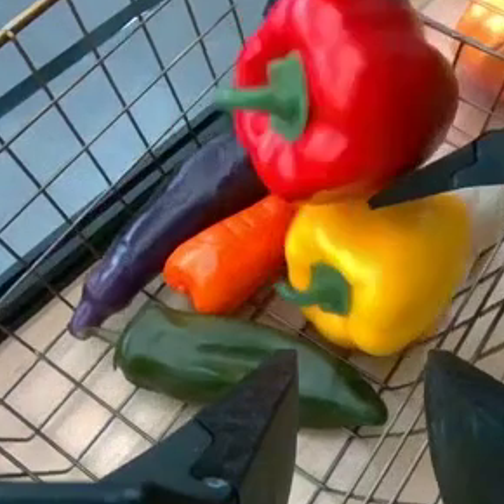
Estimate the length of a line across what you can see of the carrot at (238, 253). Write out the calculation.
Real size ≈ 4.0 cm
Edges: (218, 220), (260, 289)
Apparent size = √((260 - 218)² + (289 - 220)²) = 81 px
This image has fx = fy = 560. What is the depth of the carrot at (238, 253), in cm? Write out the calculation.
Distance = focal length · real size / apparent size = 560 · 4.0 / 81 = 27.7 cm
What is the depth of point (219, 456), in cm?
6.6
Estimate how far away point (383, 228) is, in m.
0.236
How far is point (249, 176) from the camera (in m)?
0.291
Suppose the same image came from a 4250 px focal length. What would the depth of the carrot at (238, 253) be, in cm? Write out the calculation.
Distance = focal length · real size / apparent size = 4250 · 4.0 / 81 = 209.9 cm
